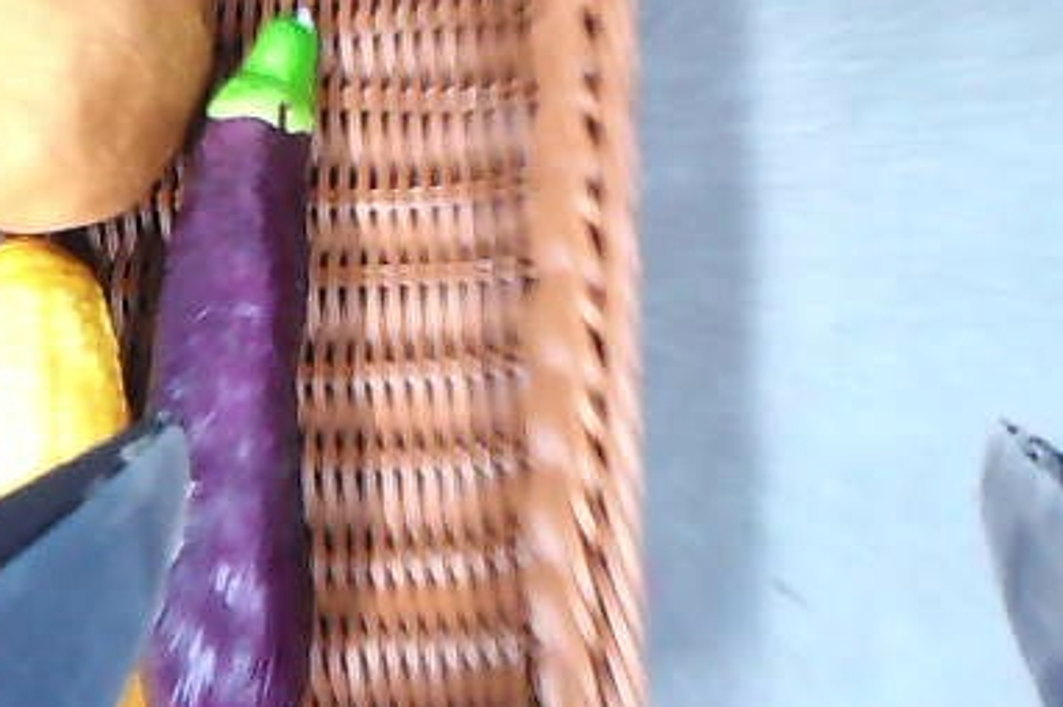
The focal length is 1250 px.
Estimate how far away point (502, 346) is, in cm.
30.6
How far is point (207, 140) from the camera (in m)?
0.280
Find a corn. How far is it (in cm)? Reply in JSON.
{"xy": [23, 382], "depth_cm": 27.3}
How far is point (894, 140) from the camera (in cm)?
29.6
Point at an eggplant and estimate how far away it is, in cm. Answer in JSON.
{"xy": [240, 404], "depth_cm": 26.4}
